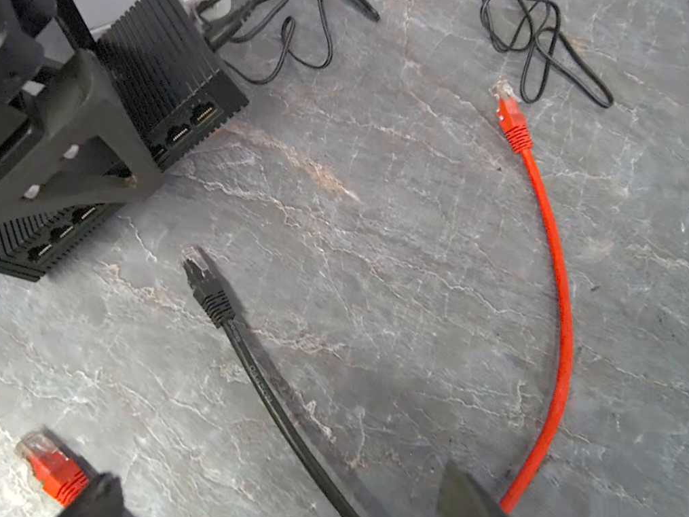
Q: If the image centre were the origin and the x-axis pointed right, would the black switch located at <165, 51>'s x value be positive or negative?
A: negative
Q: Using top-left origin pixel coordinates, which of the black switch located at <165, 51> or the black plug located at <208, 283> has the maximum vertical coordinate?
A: the black plug
